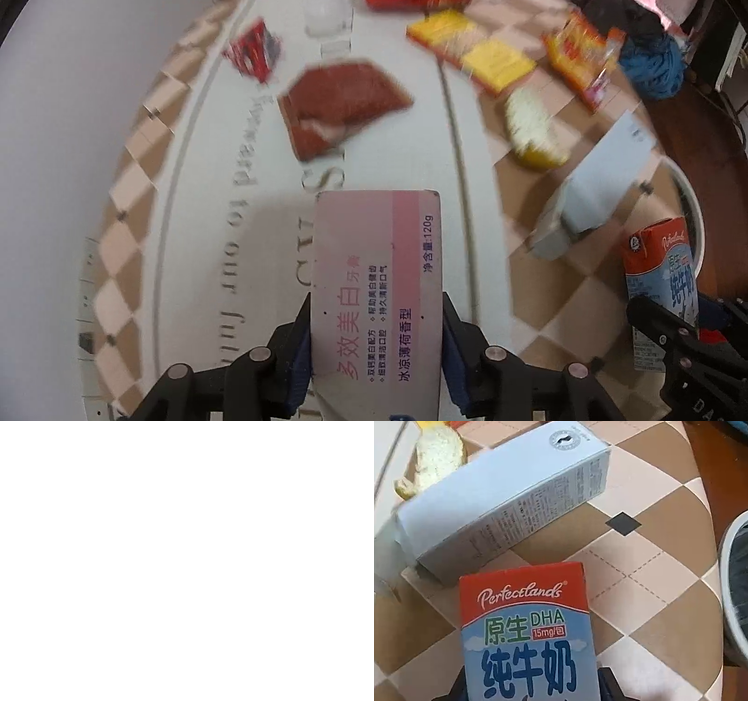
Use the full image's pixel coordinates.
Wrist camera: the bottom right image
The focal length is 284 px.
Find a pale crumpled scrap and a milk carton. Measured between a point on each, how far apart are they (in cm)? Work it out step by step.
Pale crumpled scrap: pixel (437, 462), depth ≈ 15.7 cm
Milk carton: pixel (531, 675), depth ≈ 9.4 cm
Offset in the image plane ≈ 12.8 cm
Depth offset = 15.7 - 9.4 = 6.3 cm
Distance = √(offset in the image plane² + depth offset²) = √(12.8² + 6.3²) = 14.3 cm
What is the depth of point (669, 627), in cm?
12.7
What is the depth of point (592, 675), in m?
0.09
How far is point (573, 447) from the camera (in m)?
0.12
